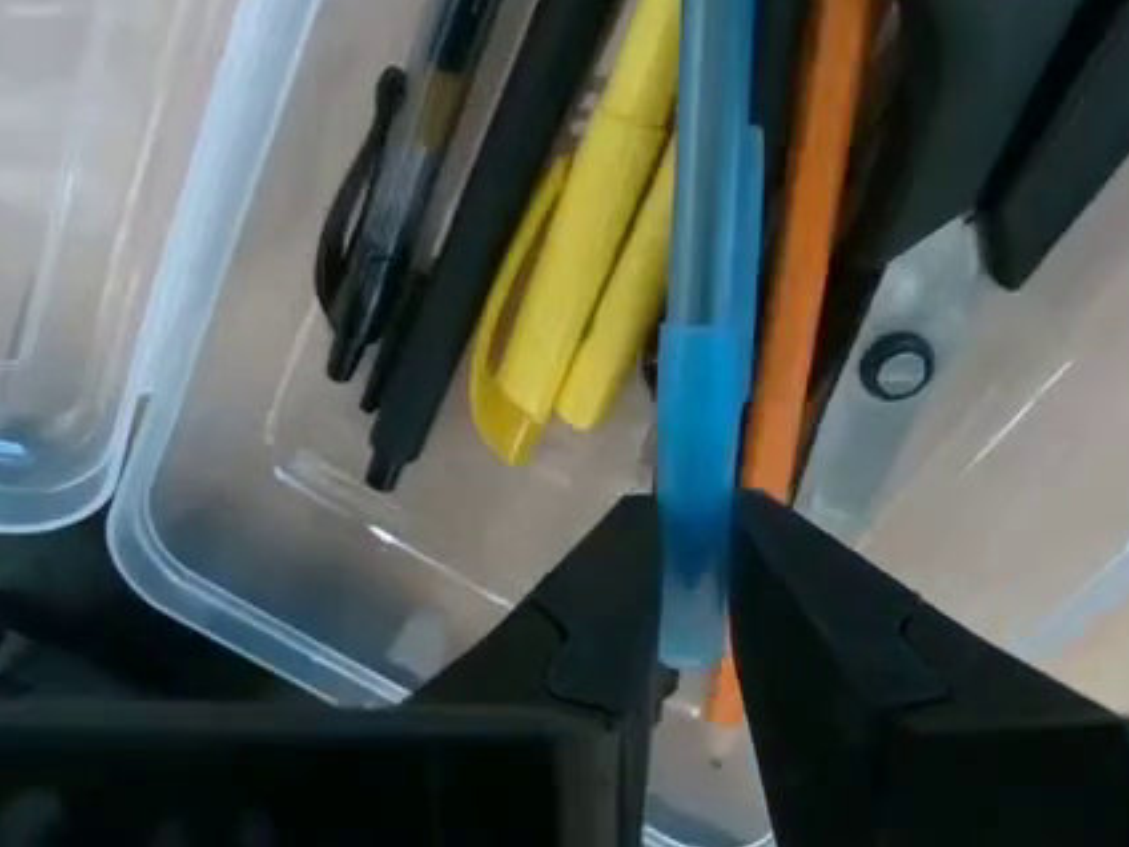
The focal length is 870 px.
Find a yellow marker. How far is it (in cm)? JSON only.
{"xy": [616, 158], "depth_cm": 12.6}
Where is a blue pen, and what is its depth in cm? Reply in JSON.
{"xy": [717, 201], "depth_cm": 10.1}
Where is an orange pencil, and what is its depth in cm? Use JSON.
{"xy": [842, 19], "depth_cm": 10.8}
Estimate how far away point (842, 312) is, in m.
0.127
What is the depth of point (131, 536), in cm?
17.6
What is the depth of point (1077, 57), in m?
0.107
